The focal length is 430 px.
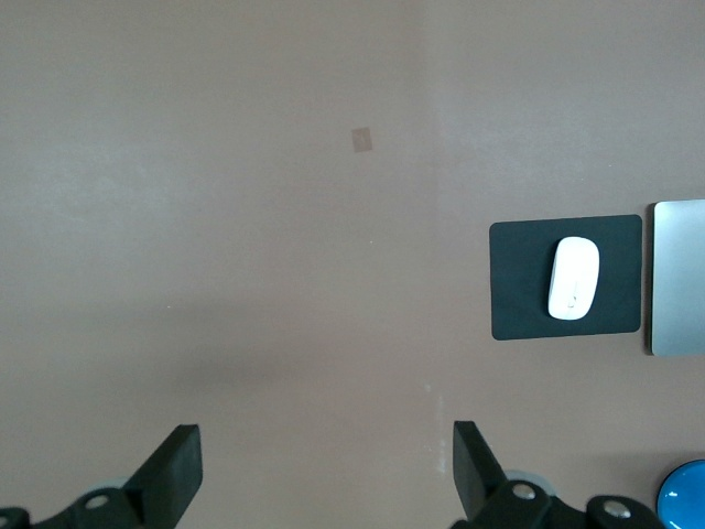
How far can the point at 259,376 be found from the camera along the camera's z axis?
59.7cm

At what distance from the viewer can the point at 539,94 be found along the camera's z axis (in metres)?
0.55

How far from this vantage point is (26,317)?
1.927ft

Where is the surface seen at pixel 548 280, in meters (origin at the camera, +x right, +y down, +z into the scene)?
(0.262, 0.015, 0.581)

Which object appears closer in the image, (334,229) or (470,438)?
(470,438)

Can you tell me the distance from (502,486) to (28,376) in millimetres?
708

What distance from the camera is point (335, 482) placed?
2.027 ft

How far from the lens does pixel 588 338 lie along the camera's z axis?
0.59 metres

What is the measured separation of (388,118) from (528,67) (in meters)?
0.19

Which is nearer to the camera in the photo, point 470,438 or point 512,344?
point 470,438

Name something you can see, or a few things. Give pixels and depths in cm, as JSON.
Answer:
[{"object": "blue desk lamp", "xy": [686, 497], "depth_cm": 60.6}, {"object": "white mouse", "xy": [575, 278], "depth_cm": 56.1}]

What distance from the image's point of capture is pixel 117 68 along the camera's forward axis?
0.55 m

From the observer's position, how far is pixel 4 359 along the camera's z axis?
59.5cm

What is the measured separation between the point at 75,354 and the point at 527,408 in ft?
2.10

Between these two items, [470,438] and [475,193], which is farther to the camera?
[475,193]

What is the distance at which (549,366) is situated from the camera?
596 mm

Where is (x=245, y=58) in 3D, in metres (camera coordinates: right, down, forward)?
(-0.142, -0.269, 0.543)

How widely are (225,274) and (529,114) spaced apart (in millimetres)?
455
